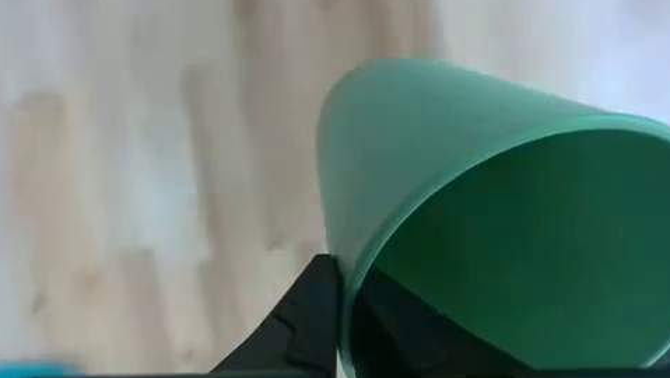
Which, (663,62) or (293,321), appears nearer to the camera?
(293,321)

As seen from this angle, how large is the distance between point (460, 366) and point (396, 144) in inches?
2.18

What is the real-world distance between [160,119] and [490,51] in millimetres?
291

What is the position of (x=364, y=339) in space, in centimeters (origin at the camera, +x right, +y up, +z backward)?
(0.6, -2.9, -8.8)

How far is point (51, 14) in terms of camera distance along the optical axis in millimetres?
331

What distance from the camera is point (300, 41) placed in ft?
1.24

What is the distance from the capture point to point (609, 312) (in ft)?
0.41

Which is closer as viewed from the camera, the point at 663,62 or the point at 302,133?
the point at 302,133

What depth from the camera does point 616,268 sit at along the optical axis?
0.13m

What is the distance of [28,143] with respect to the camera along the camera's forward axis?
32.9 cm

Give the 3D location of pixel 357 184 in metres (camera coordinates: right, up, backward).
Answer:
(0.005, 0.001, -0.108)

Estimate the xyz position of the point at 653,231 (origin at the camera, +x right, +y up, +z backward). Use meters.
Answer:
(0.080, -0.011, -0.119)

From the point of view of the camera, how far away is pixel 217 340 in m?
0.36

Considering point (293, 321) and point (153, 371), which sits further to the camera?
point (153, 371)

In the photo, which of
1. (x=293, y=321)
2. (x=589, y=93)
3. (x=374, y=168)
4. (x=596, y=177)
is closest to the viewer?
(x=293, y=321)

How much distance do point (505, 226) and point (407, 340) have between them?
99mm

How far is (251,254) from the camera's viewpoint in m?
0.37

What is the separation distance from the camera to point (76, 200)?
337 millimetres

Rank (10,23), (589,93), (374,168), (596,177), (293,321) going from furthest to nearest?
(589,93) → (10,23) → (596,177) → (374,168) → (293,321)

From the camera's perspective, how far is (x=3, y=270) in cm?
32.6

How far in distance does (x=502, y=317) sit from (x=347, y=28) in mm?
303

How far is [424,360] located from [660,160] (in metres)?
0.08

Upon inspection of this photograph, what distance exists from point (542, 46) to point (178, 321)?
39.9 centimetres
